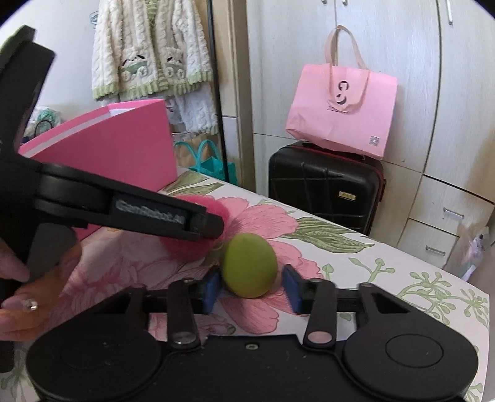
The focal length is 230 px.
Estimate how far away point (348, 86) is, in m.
0.550
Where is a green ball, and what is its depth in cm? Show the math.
Location: (250, 267)
Edges: (222, 262), (277, 269)
Apparent size = √((277 − 222)² + (269 − 262)²) = 55 px
Physical size ≈ 3.3 cm
Depth = focal length × physical size / apparent size = 230 × 3.3 / 55 = 13.8 cm
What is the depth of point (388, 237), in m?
0.827
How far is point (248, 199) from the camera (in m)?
0.250
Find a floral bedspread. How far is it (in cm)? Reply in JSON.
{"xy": [320, 249], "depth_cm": 18.8}
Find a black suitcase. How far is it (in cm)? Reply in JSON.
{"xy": [341, 187], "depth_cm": 60.4}
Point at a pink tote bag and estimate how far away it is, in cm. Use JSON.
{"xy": [342, 108], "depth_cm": 57.3}
